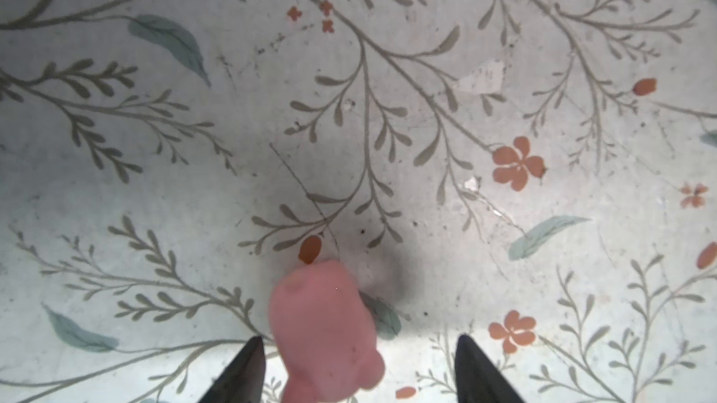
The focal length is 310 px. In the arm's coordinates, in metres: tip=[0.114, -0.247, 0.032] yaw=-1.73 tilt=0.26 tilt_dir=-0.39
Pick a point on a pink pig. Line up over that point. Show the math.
Pink pig: at (319, 318)
Spot straight below the gripper: (356, 356)
Gap right in the picture ≈ -0.011 m
Gap up in the picture ≈ 0.012 m
Picture right, in the arm's axes = (cos(yaw), sin(yaw)) = (cos(-1.73), sin(-1.73)) = (-0.159, -0.987)
Picture up, in the arm's axes = (-sin(yaw), cos(yaw)) = (0.987, -0.159)
Move = gap right · picture right + gap up · picture up = -0.011 · (-0.159, -0.987) + 0.012 · (0.987, -0.159) = (0.014, 0.009) m
Goal = tip + move = (0.114, -0.247) + (0.014, 0.009) = (0.128, -0.238) m
Distance to move = √(0.014² + 0.009²) = 0.017 m
Lined up before the move (within 0.02 m)? 0.017 < 0.02, so yes
